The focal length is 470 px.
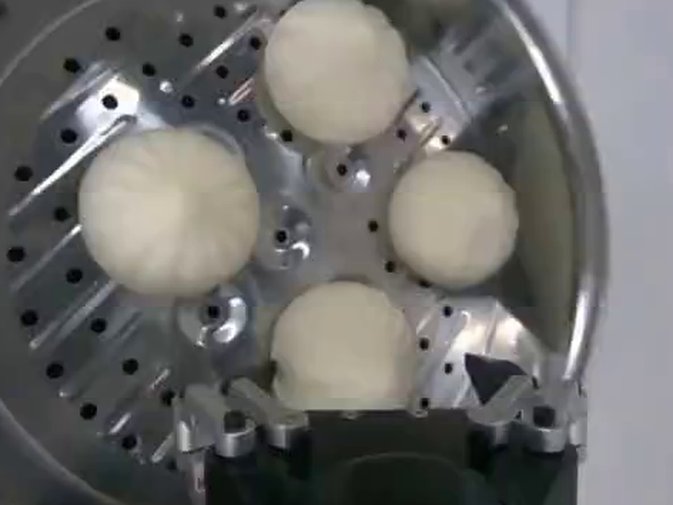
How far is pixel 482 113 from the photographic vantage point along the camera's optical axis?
262 mm

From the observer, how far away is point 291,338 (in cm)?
21.8

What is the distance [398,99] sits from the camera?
0.770 ft

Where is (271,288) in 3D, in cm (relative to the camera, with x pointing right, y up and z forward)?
(-3.3, -1.9, 23.9)

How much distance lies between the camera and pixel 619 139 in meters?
0.479

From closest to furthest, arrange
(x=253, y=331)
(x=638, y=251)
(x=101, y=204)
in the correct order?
(x=101, y=204)
(x=253, y=331)
(x=638, y=251)

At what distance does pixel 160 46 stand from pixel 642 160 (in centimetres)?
48.7

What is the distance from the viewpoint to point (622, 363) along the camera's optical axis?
44.6cm

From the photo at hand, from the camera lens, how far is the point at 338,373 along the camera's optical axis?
0.205 m

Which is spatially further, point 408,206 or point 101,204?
point 408,206

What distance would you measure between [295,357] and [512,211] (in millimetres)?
130

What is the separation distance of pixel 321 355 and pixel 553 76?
0.561 ft

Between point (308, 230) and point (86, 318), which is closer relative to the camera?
point (86, 318)

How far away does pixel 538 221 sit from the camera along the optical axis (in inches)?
9.48

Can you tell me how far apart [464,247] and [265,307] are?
0.106m

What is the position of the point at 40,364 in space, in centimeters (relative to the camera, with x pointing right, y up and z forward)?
(-12.6, -4.8, 20.0)

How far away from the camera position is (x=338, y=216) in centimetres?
25.3

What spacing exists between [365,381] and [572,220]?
0.420ft

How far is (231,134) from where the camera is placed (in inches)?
9.44

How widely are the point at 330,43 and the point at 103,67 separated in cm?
10.8

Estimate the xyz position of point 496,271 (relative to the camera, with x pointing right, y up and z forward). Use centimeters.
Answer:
(9.2, -1.1, 26.3)

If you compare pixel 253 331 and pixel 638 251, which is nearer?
pixel 253 331

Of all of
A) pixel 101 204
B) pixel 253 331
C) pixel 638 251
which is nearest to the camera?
pixel 101 204
